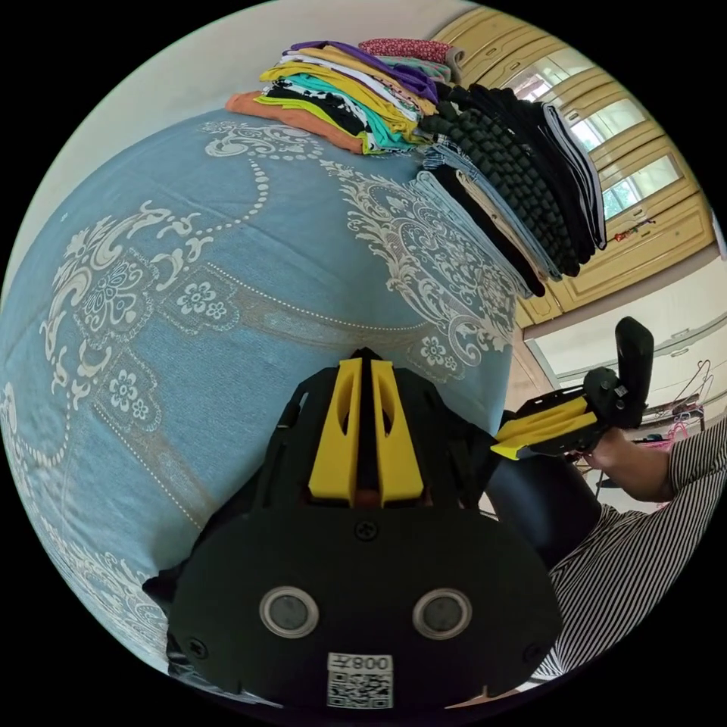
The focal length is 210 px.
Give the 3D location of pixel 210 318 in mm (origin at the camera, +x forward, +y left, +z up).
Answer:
(156, 141, 47)

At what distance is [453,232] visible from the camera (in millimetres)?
349

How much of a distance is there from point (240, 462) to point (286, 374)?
0.277ft

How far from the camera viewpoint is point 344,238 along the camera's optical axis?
23.4 cm

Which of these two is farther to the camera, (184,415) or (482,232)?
(482,232)

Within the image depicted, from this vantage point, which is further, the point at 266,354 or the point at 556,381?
the point at 556,381

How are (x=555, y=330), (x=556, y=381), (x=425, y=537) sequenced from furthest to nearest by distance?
(x=556, y=381)
(x=555, y=330)
(x=425, y=537)

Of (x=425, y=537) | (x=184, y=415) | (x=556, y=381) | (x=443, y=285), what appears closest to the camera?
(x=425, y=537)

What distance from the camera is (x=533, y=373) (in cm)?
148.6

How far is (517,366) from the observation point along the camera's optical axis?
1.357 metres

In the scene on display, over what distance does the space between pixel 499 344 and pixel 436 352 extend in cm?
14.5

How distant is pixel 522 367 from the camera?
139.8cm

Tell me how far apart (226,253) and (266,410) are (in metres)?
0.167

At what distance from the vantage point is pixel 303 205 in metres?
0.222

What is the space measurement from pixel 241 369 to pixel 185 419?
2.62 inches

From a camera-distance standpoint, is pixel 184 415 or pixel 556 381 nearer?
pixel 184 415

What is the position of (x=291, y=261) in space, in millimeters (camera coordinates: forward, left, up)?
(200, 81, 116)

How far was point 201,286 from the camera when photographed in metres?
0.157

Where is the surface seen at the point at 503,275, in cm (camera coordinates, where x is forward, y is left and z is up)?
(39.3, -30.7, 21.6)

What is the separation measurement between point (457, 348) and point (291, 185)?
32.8cm

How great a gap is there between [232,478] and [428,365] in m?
0.226

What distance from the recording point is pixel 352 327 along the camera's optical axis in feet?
0.695

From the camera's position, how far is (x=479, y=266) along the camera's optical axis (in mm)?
353
